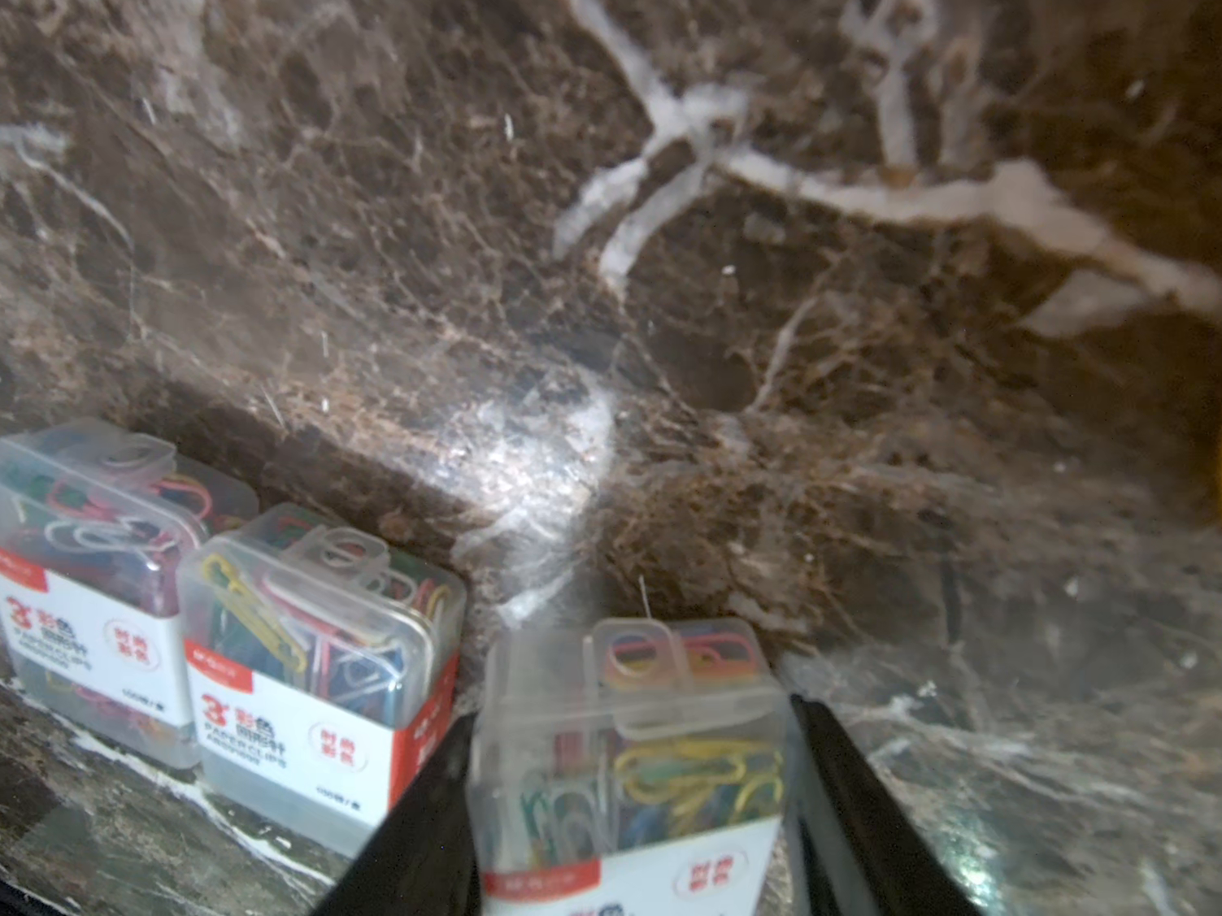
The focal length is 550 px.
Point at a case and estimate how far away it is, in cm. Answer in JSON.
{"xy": [86, 507], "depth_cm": 11.0}
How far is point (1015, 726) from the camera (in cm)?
10.1
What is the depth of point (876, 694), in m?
0.105
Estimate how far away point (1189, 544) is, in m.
0.082
